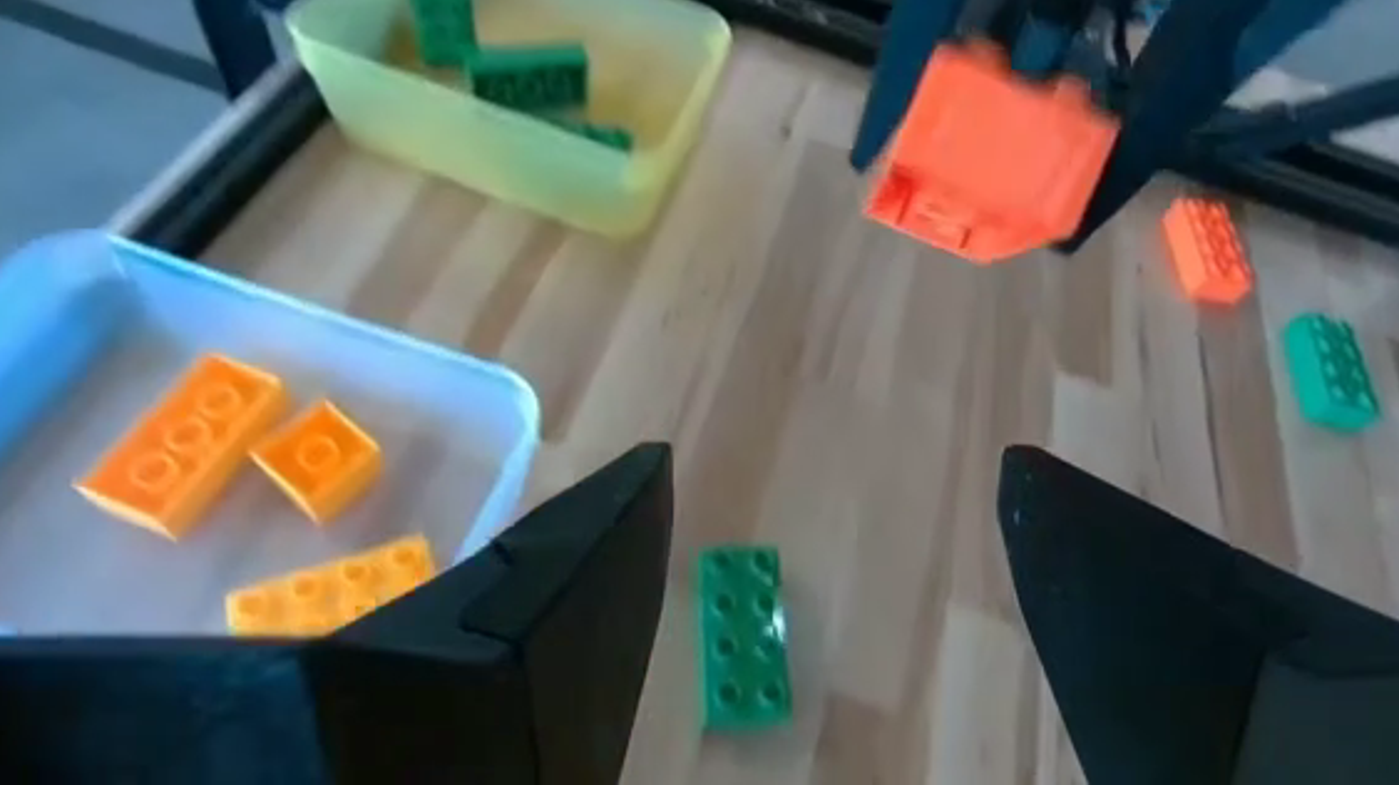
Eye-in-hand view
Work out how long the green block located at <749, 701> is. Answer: 64 millimetres
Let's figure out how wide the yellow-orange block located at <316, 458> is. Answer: 37 millimetres
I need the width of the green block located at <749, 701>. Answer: 30 millimetres
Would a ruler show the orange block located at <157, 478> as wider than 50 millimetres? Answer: no
